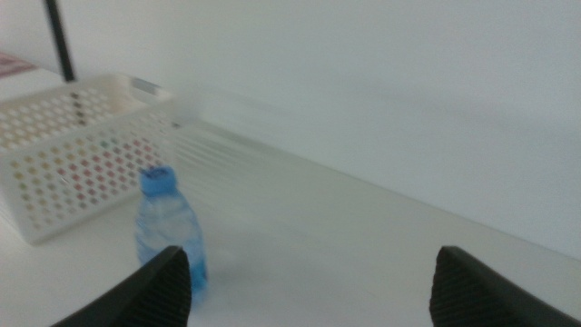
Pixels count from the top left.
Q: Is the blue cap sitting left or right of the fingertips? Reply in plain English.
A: Relative to the gripper, the blue cap is on the left.
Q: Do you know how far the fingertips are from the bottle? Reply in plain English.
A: The bottle is located 12.2 inches from the end effector's fingertips.
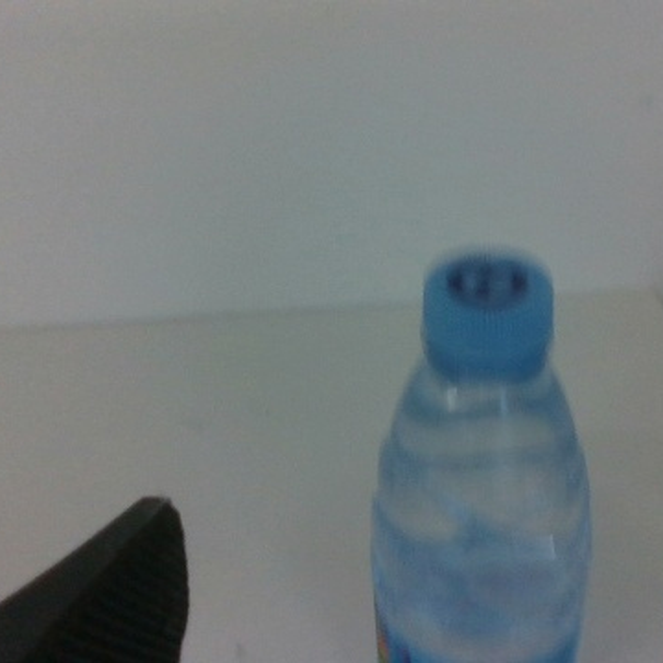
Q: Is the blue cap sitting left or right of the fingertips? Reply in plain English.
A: Relative to the gripper, the blue cap is on the right.
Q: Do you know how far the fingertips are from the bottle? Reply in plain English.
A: The bottle is located 4.8 inches from the end effector's fingertips.
